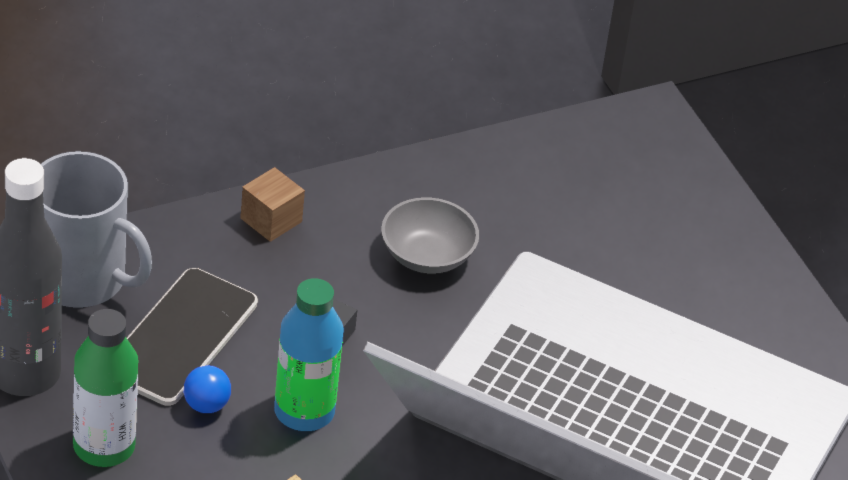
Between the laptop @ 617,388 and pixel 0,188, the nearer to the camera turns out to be the laptop @ 617,388.
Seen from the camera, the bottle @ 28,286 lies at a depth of 247 centimeters.
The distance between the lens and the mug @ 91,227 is 258 centimeters.
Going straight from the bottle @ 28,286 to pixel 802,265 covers 72 centimeters.
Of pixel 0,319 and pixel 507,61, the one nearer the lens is pixel 0,319.
